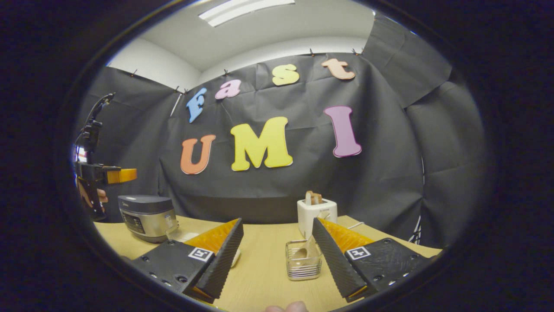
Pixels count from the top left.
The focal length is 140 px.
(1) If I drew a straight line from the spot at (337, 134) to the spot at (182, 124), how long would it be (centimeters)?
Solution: About 122.4 centimetres apart.
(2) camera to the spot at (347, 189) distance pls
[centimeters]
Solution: Around 64.7 centimetres.
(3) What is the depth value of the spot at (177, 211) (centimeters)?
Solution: The depth is 87.4 centimetres.
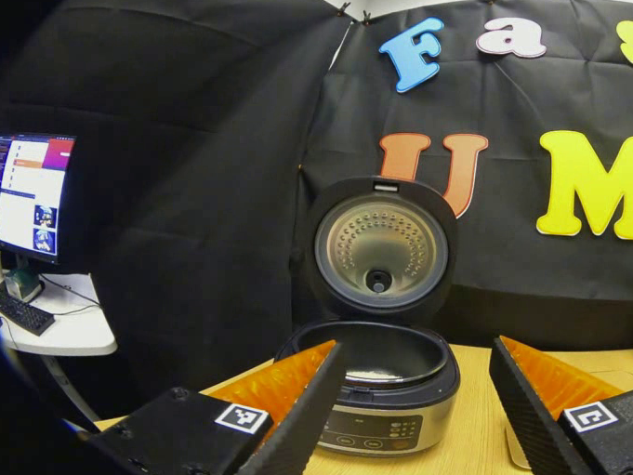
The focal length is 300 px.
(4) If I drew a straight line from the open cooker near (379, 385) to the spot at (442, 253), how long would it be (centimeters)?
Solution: About 22.6 centimetres apart.
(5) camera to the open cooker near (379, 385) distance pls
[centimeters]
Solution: Around 25.8 centimetres.
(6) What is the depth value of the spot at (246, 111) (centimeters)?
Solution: The depth is 84.2 centimetres.
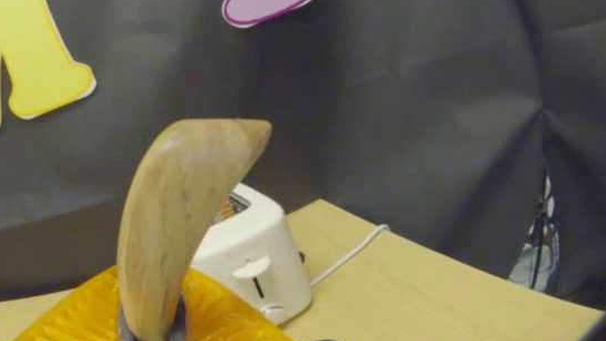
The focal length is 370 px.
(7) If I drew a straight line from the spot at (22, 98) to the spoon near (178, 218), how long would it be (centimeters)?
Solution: About 51.0 centimetres apart.
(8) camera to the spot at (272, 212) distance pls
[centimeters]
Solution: Around 37.3 centimetres.
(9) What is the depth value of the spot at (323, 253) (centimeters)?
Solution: The depth is 53.9 centimetres.
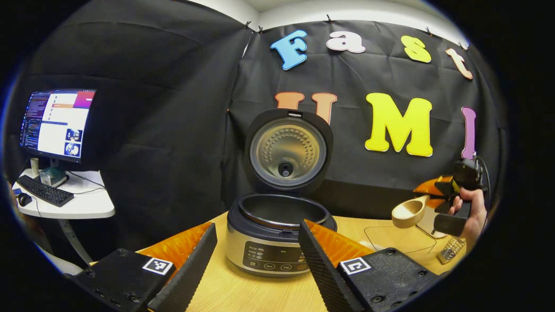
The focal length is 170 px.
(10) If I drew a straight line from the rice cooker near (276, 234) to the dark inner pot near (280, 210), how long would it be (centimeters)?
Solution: About 18.1 centimetres apart.
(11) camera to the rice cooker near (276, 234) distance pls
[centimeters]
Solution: Around 23.2 centimetres.
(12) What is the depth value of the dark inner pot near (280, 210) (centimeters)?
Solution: The depth is 41.1 centimetres.
